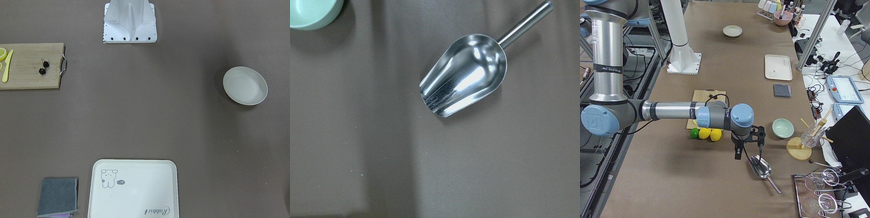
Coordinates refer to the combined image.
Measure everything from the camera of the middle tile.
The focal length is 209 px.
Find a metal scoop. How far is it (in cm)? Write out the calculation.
Position in the image: (464, 82)
Endpoints: (469, 35), (506, 72)
Size in pixels = sqrt((506 - 469)^2 + (72 - 35)^2) = 52 px
Actual size ≈ 8.1 cm
Distance from the camera = focal length * actual size / size in pixels = 209 * 8.1 / 52 = 32.6 cm
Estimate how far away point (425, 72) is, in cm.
36.6
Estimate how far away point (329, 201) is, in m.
0.37
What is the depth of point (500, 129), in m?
0.36
